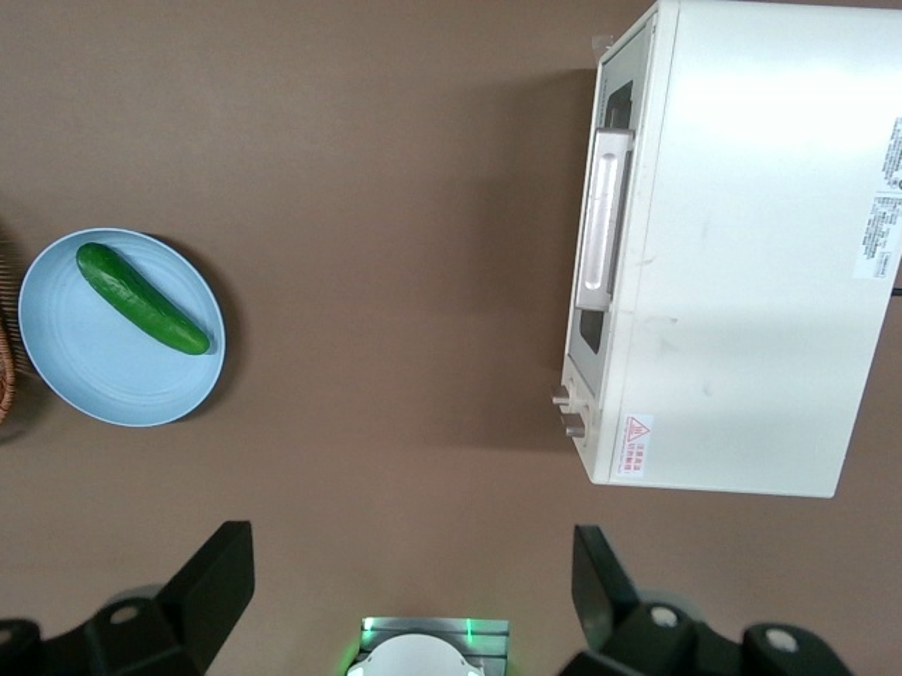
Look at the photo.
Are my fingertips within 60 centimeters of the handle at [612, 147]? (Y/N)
Y
